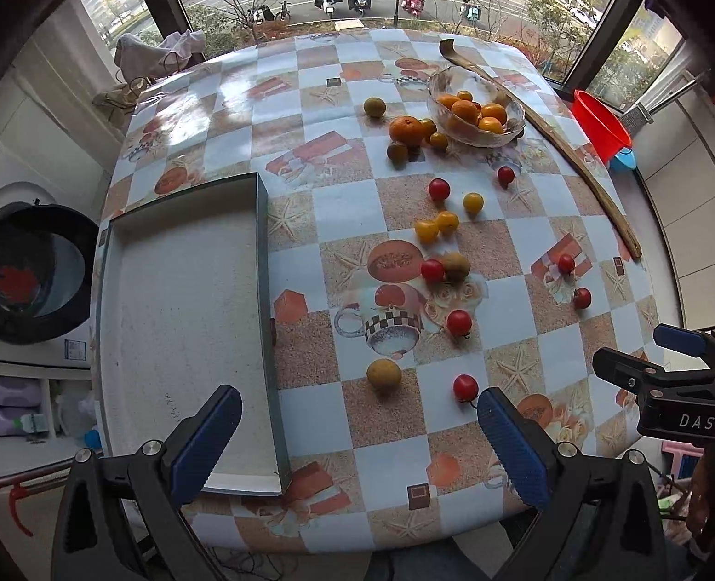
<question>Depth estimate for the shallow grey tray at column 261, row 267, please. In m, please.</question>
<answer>0.233 m.</answer>
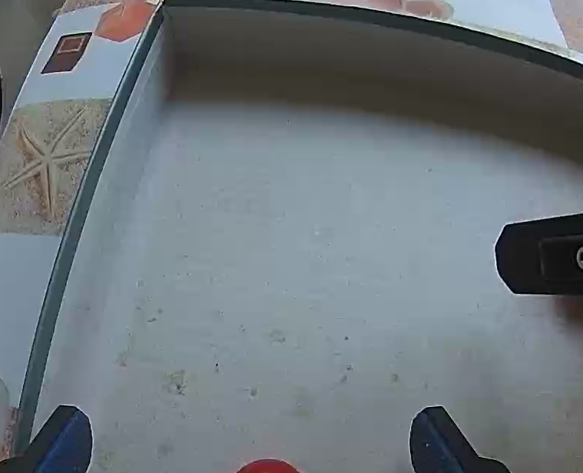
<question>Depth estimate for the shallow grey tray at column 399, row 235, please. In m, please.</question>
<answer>0.156 m.</answer>
